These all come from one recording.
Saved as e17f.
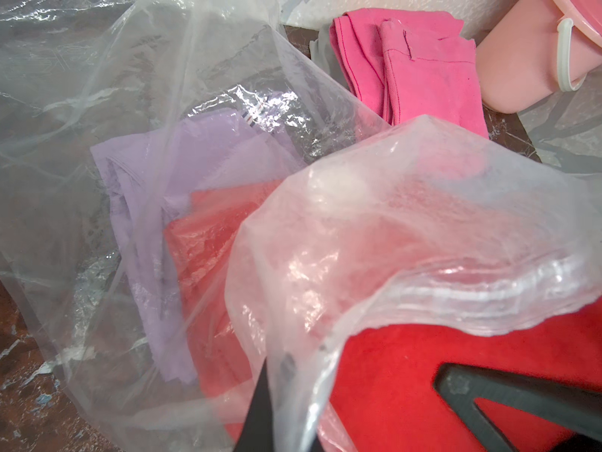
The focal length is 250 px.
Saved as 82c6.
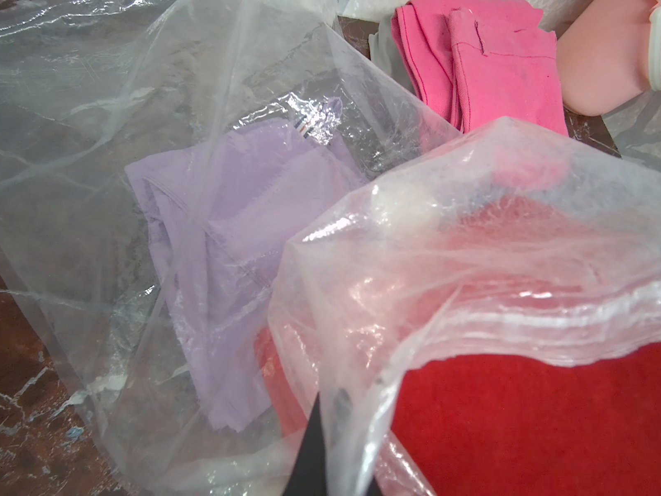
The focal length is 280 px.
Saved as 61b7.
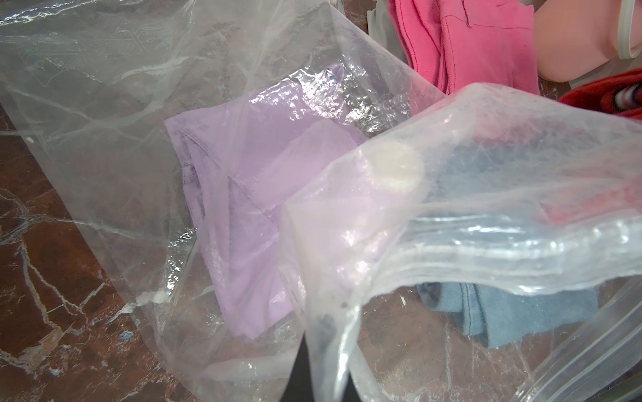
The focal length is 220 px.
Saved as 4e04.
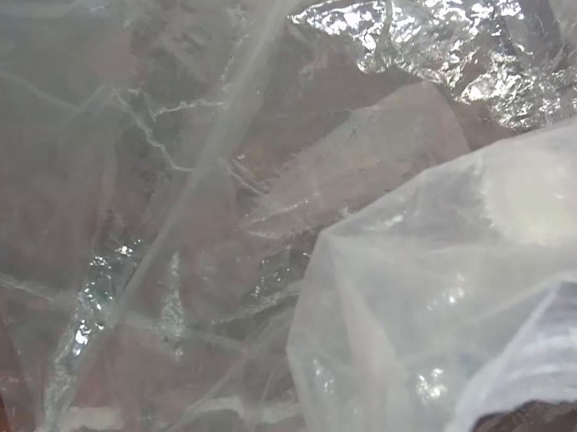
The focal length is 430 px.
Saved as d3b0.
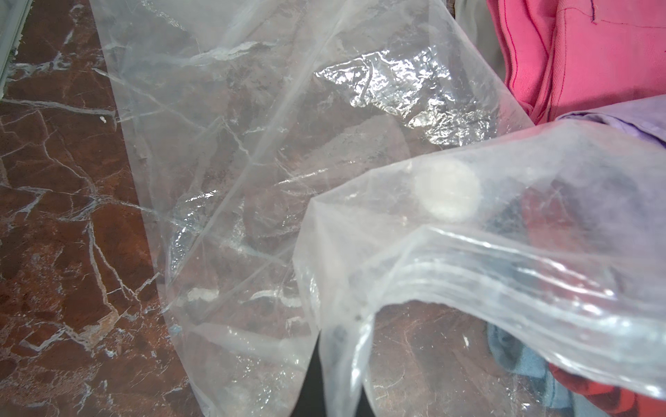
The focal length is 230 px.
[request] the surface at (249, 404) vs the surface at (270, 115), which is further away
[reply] the surface at (270, 115)
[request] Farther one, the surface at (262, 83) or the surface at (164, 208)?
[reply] the surface at (262, 83)
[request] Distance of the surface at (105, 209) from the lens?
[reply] 0.240 metres
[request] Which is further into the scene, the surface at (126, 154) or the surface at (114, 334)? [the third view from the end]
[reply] the surface at (126, 154)
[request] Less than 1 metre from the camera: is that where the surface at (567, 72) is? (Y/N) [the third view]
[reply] Y
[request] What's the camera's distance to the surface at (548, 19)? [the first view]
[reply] 0.474 metres
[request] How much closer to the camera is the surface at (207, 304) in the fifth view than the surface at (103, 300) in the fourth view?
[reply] 0.039 metres
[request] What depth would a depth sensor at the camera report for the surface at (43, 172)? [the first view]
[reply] 0.243 metres
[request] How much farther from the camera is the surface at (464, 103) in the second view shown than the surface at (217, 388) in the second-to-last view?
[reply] 0.073 metres
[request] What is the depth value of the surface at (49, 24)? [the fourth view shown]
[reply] 0.324 metres
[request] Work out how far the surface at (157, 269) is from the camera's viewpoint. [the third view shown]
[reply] 0.244 metres
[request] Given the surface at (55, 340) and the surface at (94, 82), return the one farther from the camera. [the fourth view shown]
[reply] the surface at (94, 82)
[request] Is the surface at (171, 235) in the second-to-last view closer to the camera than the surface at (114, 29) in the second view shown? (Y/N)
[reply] Y
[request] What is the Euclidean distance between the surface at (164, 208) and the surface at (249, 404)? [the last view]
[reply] 0.204 metres
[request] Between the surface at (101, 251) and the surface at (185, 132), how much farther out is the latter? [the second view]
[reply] 0.058 metres
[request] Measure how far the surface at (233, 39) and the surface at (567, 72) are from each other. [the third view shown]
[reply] 0.702 metres
